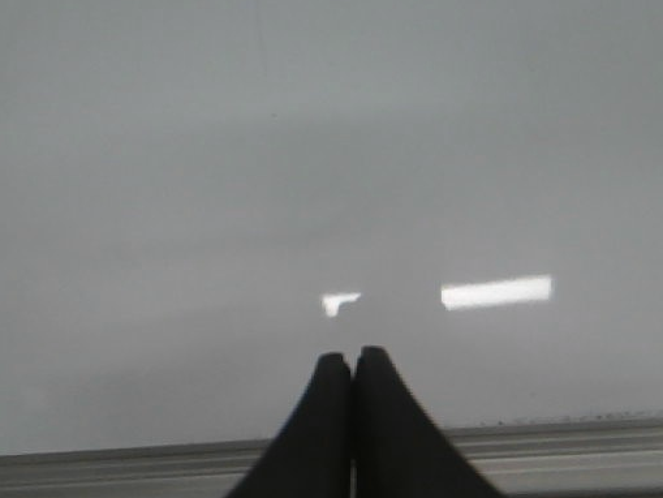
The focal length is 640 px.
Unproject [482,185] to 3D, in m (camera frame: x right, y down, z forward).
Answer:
(0.045, -0.019, 0.187)

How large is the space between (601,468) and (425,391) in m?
0.051

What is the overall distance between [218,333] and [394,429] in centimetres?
11.7

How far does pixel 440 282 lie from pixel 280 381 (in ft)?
0.185

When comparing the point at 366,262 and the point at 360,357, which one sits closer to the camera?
the point at 360,357

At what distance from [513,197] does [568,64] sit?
0.138 feet

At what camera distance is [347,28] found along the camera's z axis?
18.8 centimetres

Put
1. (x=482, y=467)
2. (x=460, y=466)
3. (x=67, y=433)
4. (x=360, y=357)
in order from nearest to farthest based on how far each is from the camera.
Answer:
(x=460, y=466) < (x=360, y=357) < (x=482, y=467) < (x=67, y=433)

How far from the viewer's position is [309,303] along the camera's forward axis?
193mm

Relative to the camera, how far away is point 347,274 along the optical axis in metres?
0.191

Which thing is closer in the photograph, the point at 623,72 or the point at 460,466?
the point at 460,466

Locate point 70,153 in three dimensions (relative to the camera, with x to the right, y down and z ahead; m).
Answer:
(-0.079, -0.029, 0.197)

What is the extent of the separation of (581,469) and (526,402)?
2.2cm

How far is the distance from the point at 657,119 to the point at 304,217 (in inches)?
4.22

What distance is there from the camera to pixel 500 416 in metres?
0.184

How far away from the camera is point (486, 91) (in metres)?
0.186

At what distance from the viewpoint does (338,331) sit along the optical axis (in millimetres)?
192

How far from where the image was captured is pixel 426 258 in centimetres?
18.9

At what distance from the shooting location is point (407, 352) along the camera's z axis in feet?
0.624

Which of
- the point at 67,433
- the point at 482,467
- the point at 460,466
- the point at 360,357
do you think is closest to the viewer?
the point at 460,466

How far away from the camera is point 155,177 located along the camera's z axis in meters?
0.195

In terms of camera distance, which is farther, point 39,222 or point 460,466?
point 39,222

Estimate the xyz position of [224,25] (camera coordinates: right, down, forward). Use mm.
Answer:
(-32, -67, 191)
